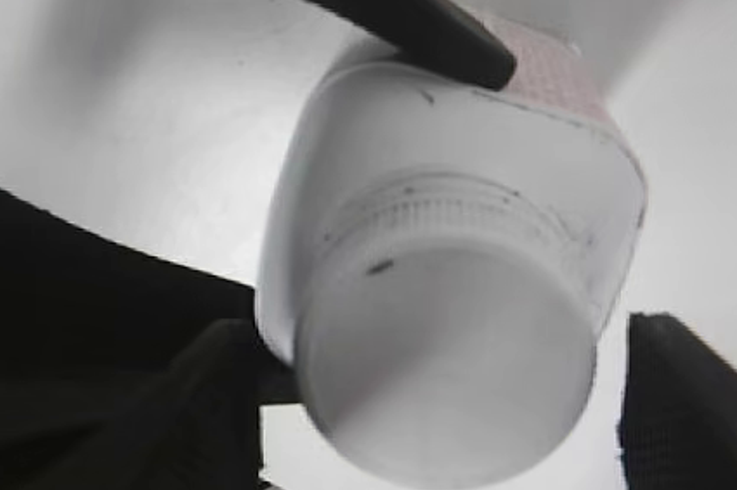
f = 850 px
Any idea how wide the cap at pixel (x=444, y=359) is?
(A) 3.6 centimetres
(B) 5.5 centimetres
A

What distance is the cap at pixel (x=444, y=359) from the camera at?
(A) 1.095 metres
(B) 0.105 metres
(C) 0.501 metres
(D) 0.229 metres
B

